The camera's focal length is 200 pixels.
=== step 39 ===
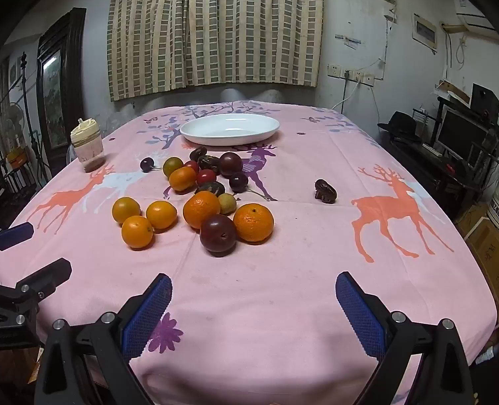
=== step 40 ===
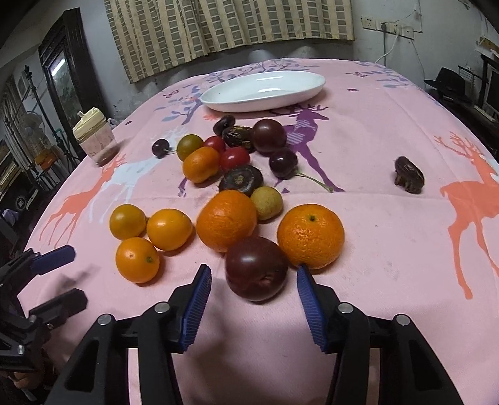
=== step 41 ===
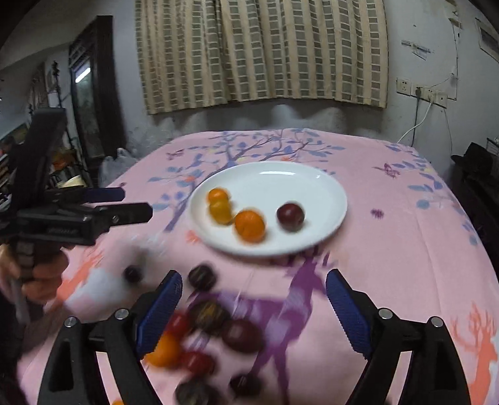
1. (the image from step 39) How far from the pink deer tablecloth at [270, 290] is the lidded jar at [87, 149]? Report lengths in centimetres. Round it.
They're about 50 cm apart.
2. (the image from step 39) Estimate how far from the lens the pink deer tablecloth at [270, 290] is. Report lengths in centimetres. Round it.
I'd say 16 cm.
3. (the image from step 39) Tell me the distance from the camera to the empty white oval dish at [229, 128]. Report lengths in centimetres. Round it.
It's roughly 55 cm from the lens.
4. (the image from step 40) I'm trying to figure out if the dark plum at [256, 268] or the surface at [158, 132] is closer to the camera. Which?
The dark plum at [256, 268] is in front.
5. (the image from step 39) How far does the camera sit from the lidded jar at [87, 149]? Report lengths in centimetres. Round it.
The lidded jar at [87, 149] sits about 36 cm away.
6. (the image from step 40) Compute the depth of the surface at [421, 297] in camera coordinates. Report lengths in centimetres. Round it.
9 cm, roughly.
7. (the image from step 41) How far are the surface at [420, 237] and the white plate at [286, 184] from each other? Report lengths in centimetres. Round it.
It comes to 26 cm.
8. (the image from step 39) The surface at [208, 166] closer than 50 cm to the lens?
yes
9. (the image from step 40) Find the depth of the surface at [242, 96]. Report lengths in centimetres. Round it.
Looks like 41 cm.
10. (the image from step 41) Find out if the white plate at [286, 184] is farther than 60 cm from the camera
no
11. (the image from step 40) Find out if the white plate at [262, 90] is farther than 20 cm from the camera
yes
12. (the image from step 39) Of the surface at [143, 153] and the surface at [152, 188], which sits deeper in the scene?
The surface at [143, 153], it's more distant.
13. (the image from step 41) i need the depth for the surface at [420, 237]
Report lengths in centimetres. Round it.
Maybe 23 cm.
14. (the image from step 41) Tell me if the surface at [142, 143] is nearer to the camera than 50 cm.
no
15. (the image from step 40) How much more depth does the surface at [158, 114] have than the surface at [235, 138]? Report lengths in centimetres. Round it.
It's 24 cm farther away.
